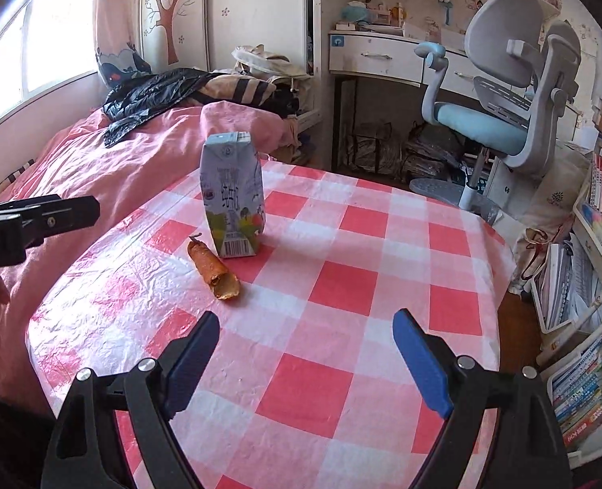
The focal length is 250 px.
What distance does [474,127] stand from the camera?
18.00 inches

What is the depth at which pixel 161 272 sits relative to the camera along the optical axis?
0.811 ft

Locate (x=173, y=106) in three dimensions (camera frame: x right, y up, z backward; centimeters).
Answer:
(-38.2, 41.4, -58.1)

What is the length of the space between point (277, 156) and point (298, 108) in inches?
15.26

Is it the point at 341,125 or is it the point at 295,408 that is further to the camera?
the point at 341,125

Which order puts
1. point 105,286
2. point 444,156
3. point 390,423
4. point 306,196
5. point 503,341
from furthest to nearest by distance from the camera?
point 444,156 > point 503,341 > point 306,196 > point 105,286 > point 390,423

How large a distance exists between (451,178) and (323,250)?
1328mm

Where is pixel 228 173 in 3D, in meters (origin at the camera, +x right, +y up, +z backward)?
(-0.065, 0.064, -0.208)

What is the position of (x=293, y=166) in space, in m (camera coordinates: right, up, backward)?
(-0.014, 0.140, -0.431)

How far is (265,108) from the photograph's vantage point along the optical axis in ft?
2.41

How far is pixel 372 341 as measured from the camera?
0.618 ft

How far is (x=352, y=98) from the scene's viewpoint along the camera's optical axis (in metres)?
1.34

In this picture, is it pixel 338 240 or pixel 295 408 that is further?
pixel 338 240

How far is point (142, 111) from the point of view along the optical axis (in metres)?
0.63

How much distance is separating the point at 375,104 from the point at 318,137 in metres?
0.61

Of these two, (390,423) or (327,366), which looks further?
(327,366)

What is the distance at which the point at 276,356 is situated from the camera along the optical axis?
181 mm

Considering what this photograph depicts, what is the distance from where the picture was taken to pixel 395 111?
1343mm

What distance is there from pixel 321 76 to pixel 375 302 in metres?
1.03

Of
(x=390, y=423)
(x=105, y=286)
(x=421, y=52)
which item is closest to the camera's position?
(x=390, y=423)

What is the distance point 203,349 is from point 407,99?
167.4cm

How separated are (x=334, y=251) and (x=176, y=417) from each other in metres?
0.23

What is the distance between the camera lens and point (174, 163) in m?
0.42
